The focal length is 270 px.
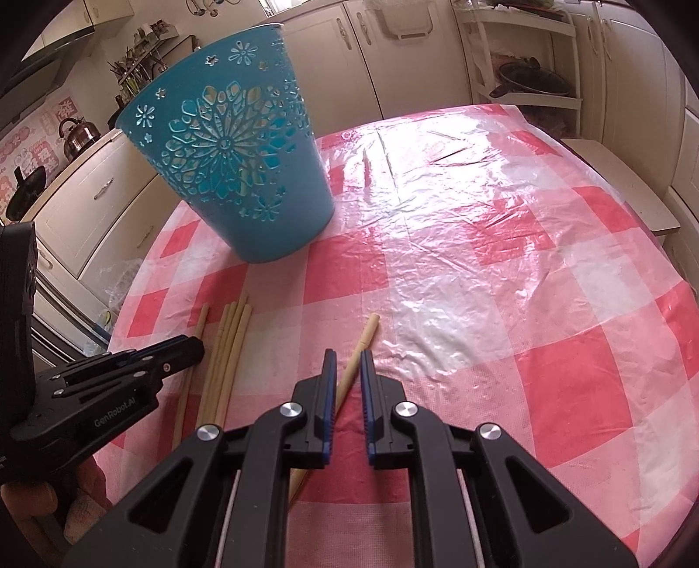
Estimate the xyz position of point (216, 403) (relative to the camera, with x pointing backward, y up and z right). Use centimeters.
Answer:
(-14.0, -6.7, -8.1)

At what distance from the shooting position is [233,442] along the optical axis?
0.228 feet

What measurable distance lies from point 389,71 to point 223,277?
98.2cm

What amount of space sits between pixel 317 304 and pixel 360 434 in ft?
0.273

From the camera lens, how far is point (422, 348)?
12.6cm

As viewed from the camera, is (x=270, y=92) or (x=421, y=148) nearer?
(x=270, y=92)

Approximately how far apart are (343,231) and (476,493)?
0.596 ft

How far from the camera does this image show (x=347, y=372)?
13.0 cm

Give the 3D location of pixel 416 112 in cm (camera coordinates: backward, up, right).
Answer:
(-85.5, 70.7, 26.2)

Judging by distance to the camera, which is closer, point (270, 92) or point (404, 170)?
point (270, 92)

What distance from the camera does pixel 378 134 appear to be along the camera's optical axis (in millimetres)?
289

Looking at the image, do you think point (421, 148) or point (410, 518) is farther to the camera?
point (421, 148)

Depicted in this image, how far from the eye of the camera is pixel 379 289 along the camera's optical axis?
15.7 cm

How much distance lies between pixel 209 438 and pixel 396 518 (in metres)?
0.081

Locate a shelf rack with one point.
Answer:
(533,74)

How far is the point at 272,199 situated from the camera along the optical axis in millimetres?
164

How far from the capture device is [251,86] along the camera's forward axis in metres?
0.107

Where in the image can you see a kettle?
[81,133]

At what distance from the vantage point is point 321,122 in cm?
94.0
